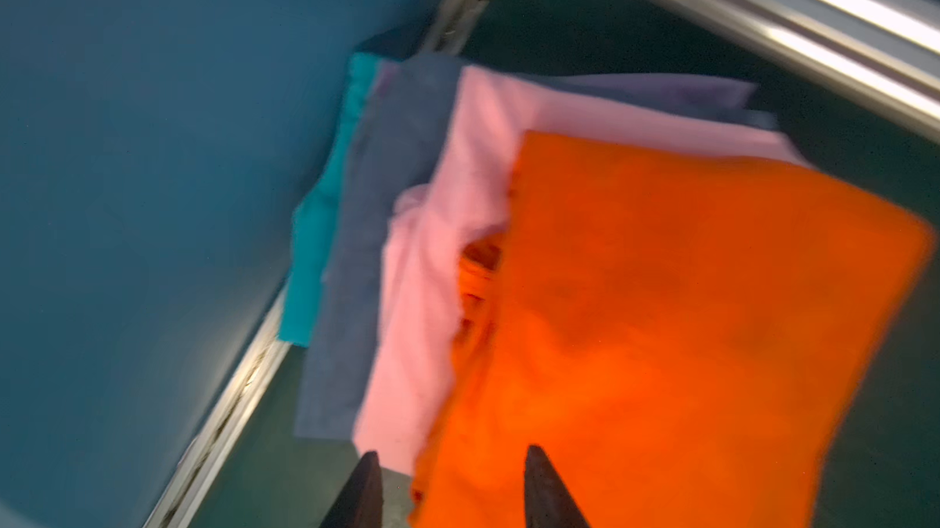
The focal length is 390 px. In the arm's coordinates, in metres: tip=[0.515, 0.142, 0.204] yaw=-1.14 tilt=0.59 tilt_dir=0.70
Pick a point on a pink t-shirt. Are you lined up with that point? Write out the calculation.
Pink t-shirt: pixel (472, 147)
Spot straight below the gripper: (481, 351)
Error right in the image ~ -0.003 m
Error up in the image ~ 0.089 m
Image right, in the arm's axes = (cos(yaw), sin(yaw)) = (cos(-1.14), sin(-1.14)) = (0.418, -0.909)
Image up, in the arm's axes = (-sin(yaw), cos(yaw)) = (0.909, 0.418)
Move = error right * image right + error up * image up = -0.003 * (0.418, -0.909) + 0.089 * (0.909, 0.418) = (0.080, 0.040) m
Goal = tip + move = (0.515, 0.142) + (0.080, 0.040) = (0.595, 0.182) m
Distance to move = sqrt(0.080**2 + 0.040**2) = 0.089 m
Lined up (within 0.02 m)? 0.089 >= 0.02, so no
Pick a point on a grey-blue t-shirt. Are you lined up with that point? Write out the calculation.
Grey-blue t-shirt: pixel (381, 220)
Spot straight below the gripper: (481, 351)
Error right in the image ~ -0.058 m
Error up in the image ~ 0.060 m
Image right, in the arm's axes = (cos(yaw), sin(yaw)) = (cos(-1.14), sin(-1.14)) = (0.418, -0.909)
Image up, in the arm's axes = (-sin(yaw), cos(yaw)) = (0.909, 0.418)
Move = error right * image right + error up * image up = -0.058 * (0.418, -0.909) + 0.060 * (0.909, 0.418) = (0.030, 0.078) m
Goal = tip + move = (0.515, 0.142) + (0.030, 0.078) = (0.545, 0.220) m
Distance to move = sqrt(0.030**2 + 0.078**2) = 0.084 m
Lined up (within 0.02 m)? 0.084 >= 0.02, so no
